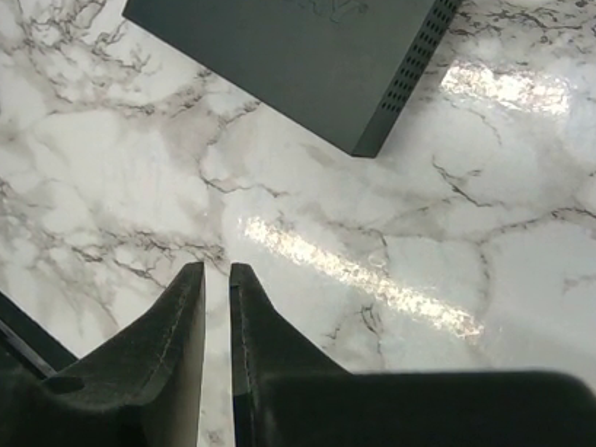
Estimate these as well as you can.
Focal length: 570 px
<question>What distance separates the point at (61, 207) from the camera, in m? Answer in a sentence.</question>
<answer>The camera is separated from the point at (61, 207) by 0.367 m.</answer>
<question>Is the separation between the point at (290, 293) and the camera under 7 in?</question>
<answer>no</answer>
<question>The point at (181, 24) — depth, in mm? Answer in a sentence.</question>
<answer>The point at (181, 24) is at a depth of 276 mm.</answer>
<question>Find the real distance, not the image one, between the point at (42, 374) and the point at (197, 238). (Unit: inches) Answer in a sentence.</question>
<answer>Between the point at (42, 374) and the point at (197, 238), the distance is 6.8 in.</answer>
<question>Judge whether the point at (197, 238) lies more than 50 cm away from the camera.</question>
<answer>no</answer>
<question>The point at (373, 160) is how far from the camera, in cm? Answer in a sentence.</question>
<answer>The camera is separated from the point at (373, 160) by 25.7 cm.</answer>
